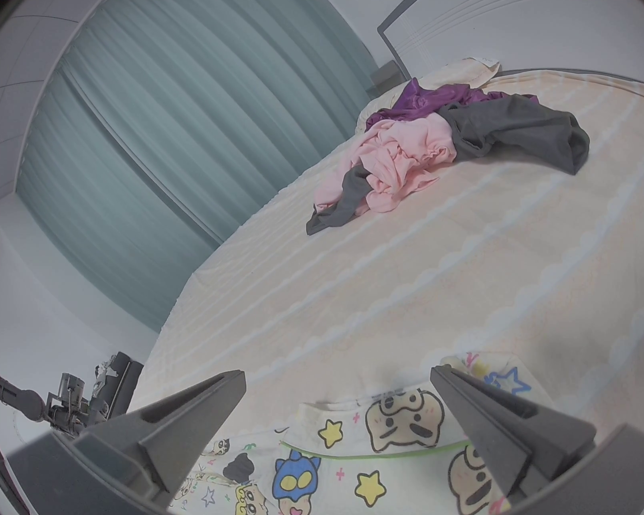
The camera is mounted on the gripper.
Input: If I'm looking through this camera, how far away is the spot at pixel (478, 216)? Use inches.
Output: 7.6 inches
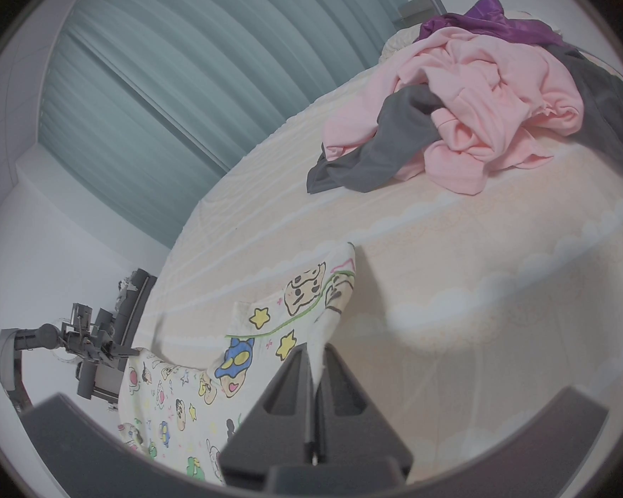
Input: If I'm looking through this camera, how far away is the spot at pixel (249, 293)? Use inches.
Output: 8.3 inches
